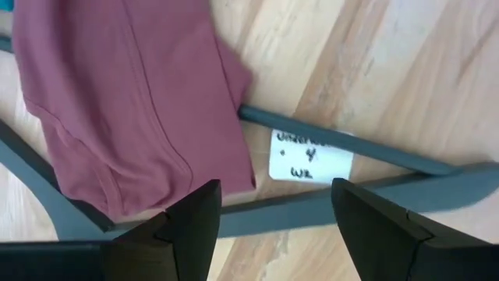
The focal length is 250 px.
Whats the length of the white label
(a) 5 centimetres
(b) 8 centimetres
a
